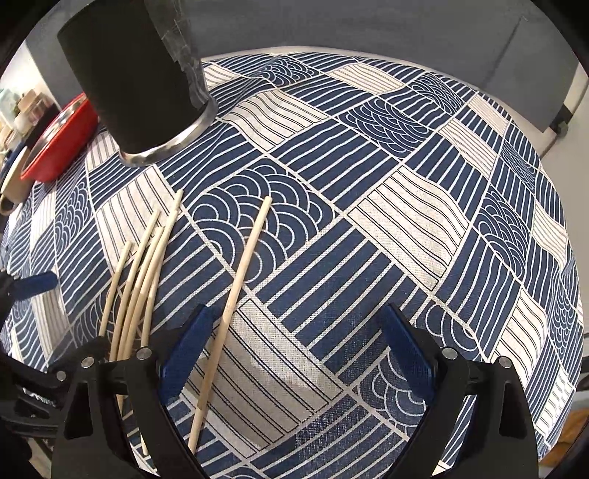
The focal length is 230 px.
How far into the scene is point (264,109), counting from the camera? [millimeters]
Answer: 186 mm
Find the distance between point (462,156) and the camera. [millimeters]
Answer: 166 mm
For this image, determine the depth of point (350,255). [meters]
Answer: 0.130 m
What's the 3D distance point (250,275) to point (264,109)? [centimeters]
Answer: 15.7 cm
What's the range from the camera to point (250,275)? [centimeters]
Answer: 12.7 cm
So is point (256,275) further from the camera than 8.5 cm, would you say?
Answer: yes
